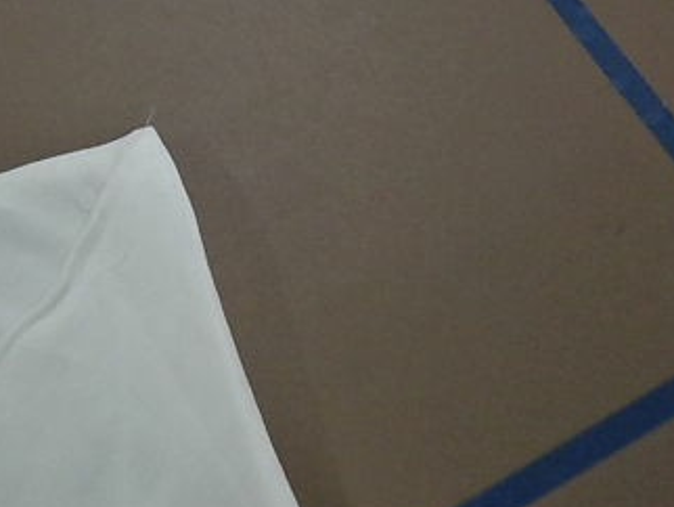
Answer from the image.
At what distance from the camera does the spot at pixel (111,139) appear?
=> about 344 millimetres
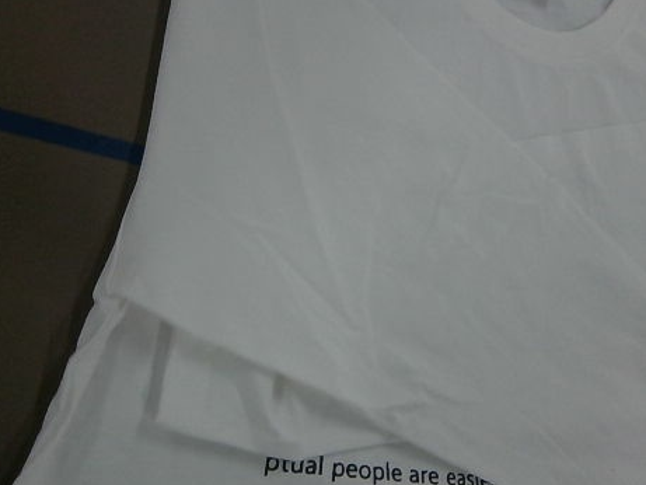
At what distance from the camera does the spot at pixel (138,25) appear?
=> about 308 millimetres
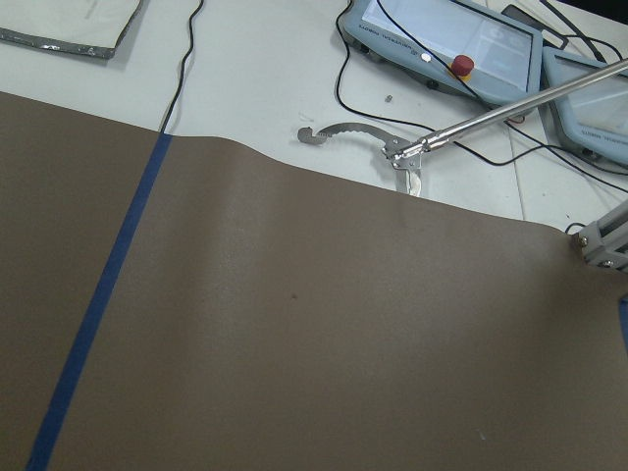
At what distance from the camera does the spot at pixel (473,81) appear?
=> about 633 millimetres
